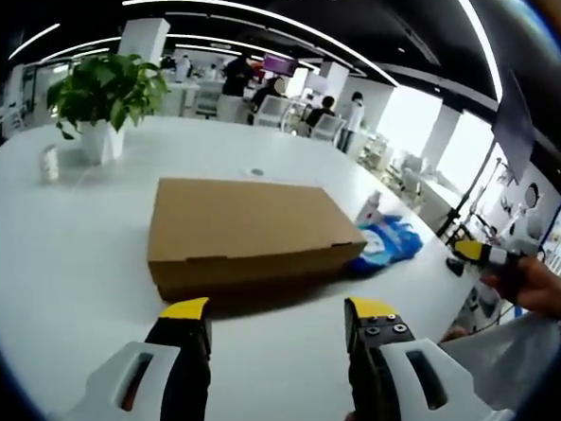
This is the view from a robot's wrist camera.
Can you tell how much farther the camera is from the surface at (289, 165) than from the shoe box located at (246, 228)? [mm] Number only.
469
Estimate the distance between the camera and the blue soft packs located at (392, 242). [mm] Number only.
414
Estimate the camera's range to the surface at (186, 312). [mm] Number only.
85
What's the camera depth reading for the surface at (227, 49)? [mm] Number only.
4569
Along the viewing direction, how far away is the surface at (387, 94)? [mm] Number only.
4577
